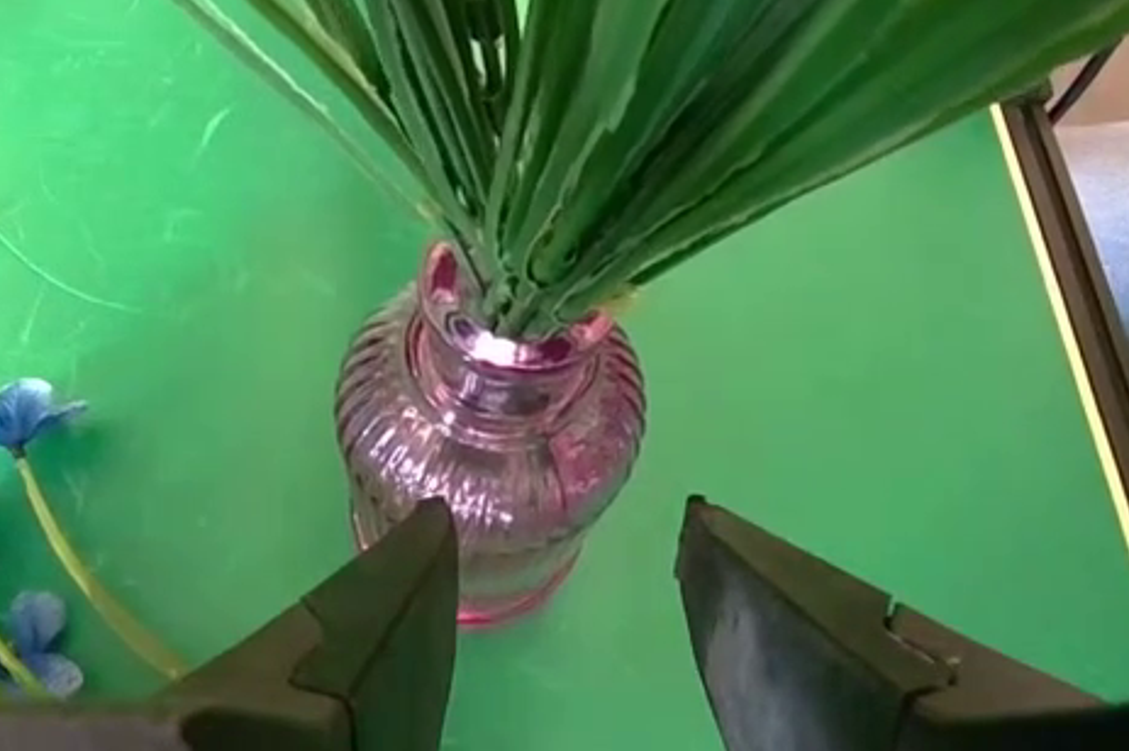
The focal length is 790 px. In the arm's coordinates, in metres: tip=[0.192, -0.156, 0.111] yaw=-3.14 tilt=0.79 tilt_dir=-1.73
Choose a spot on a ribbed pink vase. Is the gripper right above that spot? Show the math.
Ribbed pink vase: pixel (493, 447)
Where the gripper would land: (475, 644)
Gap right in the picture ≈ -0.009 m (measured in the arm's xy plane; from this camera angle, the point appears right of the landing spot)
Gap up in the picture ≈ 0.021 m
Picture right, in the arm's axes = (cos(yaw), sin(yaw)) = (cos(-3.14), sin(-3.14)) = (-1.000, -0.002)
Picture up, in the arm's axes = (-sin(yaw), cos(yaw)) = (0.002, -1.000)
Move = gap right × picture right + gap up × picture up = -0.009 × (-1.000, -0.002) + 0.021 × (0.002, -1.000) = (0.009, -0.021) m
Goal = tip + move = (0.192, -0.156) + (0.009, -0.021) = (0.201, -0.177) m
Distance to move = √(0.009² + (-0.021)²) = 0.023 m
Lined up (within 0.02 m)? 0.023 ≥ 0.02, so no
